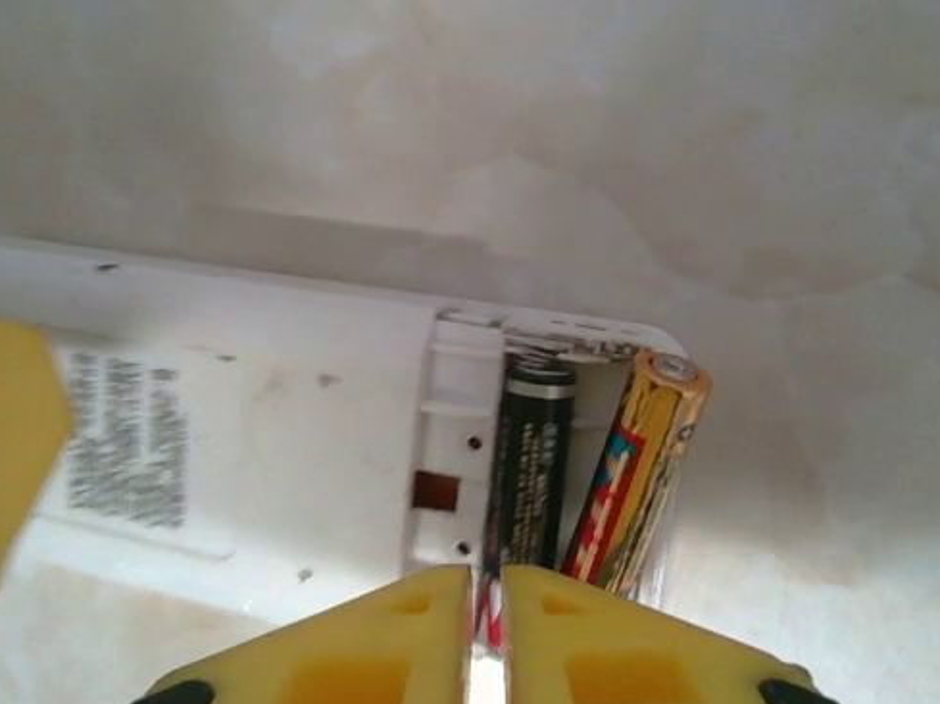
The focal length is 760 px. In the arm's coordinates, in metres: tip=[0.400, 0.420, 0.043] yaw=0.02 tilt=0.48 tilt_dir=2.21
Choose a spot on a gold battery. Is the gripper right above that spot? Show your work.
Gold battery: at (667, 389)
Where the gripper would land: (515, 560)
Gap right in the picture ≈ 0.022 m
Gap up in the picture ≈ 0.027 m
Picture right, in the arm's axes = (cos(yaw), sin(yaw)) = (cos(0.02), sin(0.02)) = (1.000, 0.020)
Picture up, in the arm's axes = (-sin(yaw), cos(yaw)) = (-0.020, 1.000)
Move = gap right × picture right + gap up × picture up = 0.022 × (1.000, 0.020) + 0.027 × (-0.020, 1.000) = (0.021, 0.027) m
Target = tip + move = (0.400, 0.420) + (0.021, 0.027) = (0.421, 0.447) m
Length of the move = √(0.021² + 0.027²) = 0.034 m
Lined up (within 0.02 m)? 0.034 ≥ 0.02, so no
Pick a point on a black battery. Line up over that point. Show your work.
Black battery: at (541, 385)
Where the gripper would land: (515, 560)
Gap right in the picture ≈ 0.003 m
Gap up in the picture ≈ 0.025 m
Picture right, in the arm's axes = (cos(yaw), sin(yaw)) = (cos(0.02), sin(0.02)) = (1.000, 0.020)
Picture up, in the arm's axes = (-sin(yaw), cos(yaw)) = (-0.020, 1.000)
Move = gap right × picture right + gap up × picture up = 0.003 × (1.000, 0.020) + 0.025 × (-0.020, 1.000) = (0.003, 0.025) m
Target = tip + move = (0.400, 0.420) + (0.003, 0.025) = (0.403, 0.445) m
Length of the move = √(0.003² + 0.025²) = 0.025 m
Lined up to begin with (within 0.02 m)? 0.025 ≥ 0.02, so no
